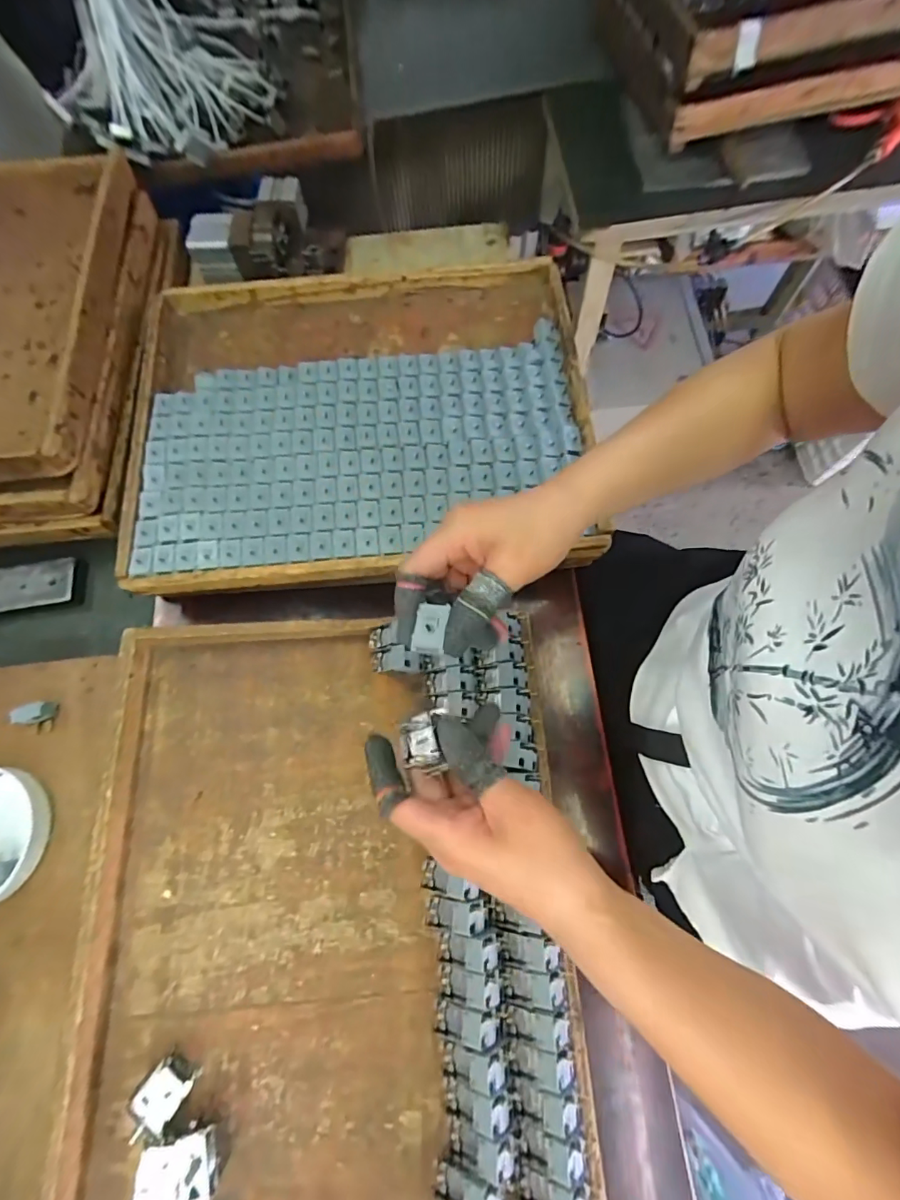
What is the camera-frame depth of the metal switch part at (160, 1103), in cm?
36.1
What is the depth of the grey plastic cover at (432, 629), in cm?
30.3
